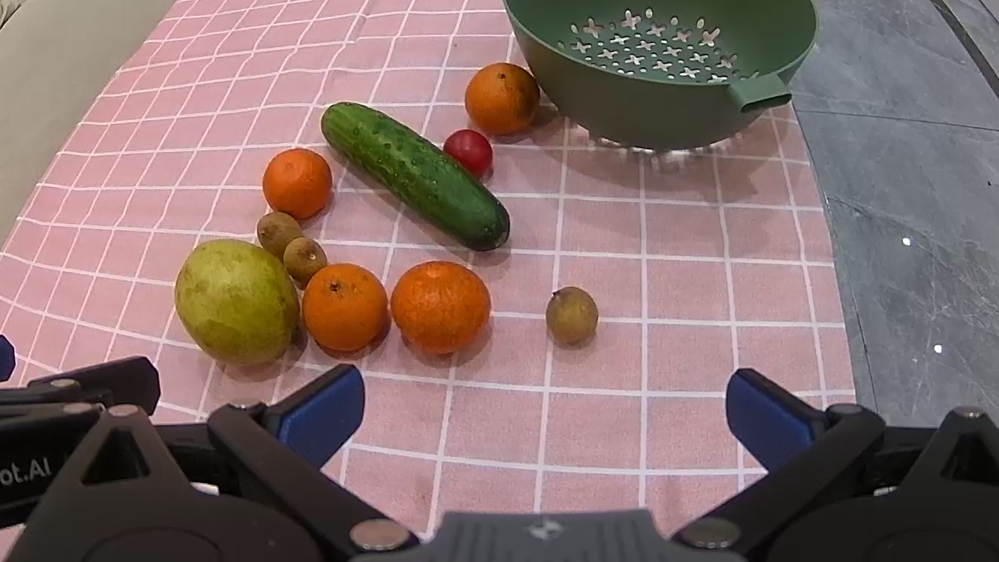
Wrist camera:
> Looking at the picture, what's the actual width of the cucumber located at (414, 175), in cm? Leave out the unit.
3.6
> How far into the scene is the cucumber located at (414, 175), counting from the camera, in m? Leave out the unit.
0.298
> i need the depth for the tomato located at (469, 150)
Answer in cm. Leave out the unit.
32.4
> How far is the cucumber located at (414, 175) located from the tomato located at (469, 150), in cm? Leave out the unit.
4.1
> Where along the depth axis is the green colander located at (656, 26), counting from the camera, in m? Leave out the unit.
0.419
